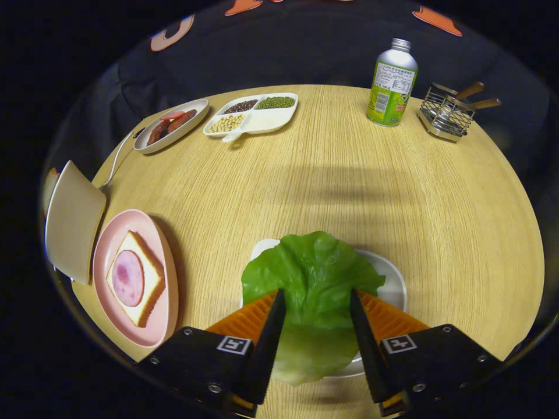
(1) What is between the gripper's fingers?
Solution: A green lettuce leaf is between the gripper's fingers.
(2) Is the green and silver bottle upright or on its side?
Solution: The bottle is standing upright.
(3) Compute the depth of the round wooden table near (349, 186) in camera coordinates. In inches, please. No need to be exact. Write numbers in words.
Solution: eight inches
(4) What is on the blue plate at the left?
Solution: The plate at the left is pink, not blue, and it holds a slice of bread topped with a round pink slice.
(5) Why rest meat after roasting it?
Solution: So it keeps its juices
